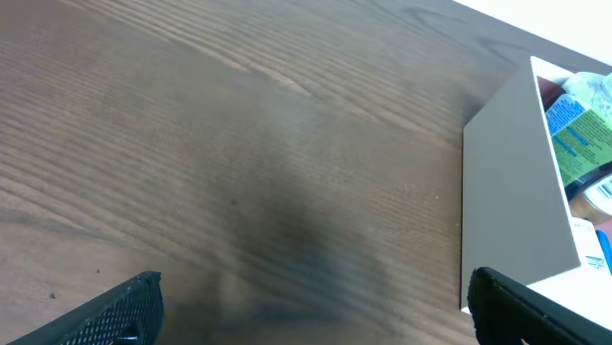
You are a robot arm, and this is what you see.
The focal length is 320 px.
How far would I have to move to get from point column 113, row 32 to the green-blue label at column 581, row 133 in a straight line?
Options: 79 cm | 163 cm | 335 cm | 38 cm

38 cm

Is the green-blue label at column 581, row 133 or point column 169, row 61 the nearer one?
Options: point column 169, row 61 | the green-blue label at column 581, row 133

the green-blue label at column 581, row 133

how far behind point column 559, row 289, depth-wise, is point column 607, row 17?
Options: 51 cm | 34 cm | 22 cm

34 cm

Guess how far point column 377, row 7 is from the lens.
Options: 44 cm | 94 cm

44 cm

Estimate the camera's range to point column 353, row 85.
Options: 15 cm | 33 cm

33 cm

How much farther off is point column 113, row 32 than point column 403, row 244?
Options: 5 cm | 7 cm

5 cm

